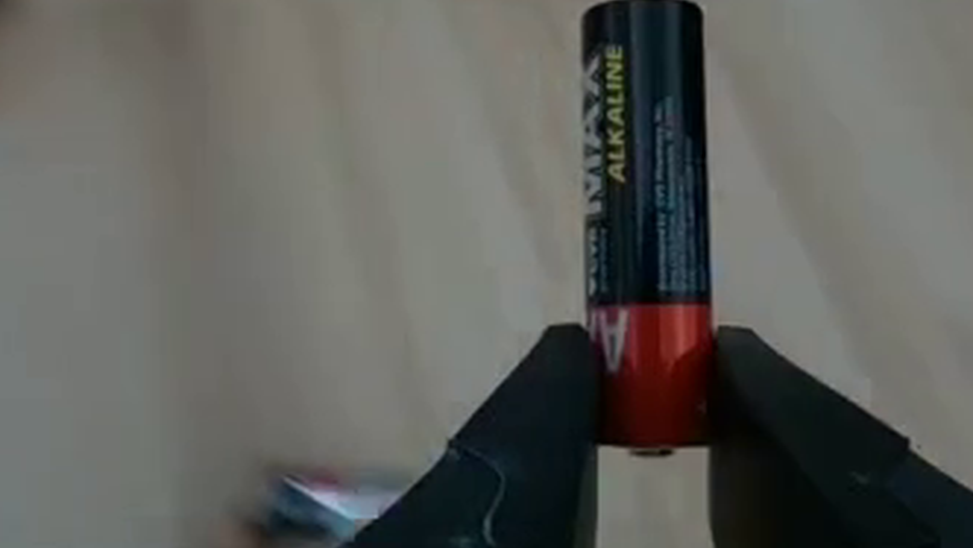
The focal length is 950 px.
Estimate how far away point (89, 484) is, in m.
0.191
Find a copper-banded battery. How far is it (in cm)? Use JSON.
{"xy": [643, 30], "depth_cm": 10.4}
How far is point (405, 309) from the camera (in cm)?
20.4
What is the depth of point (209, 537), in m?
0.188
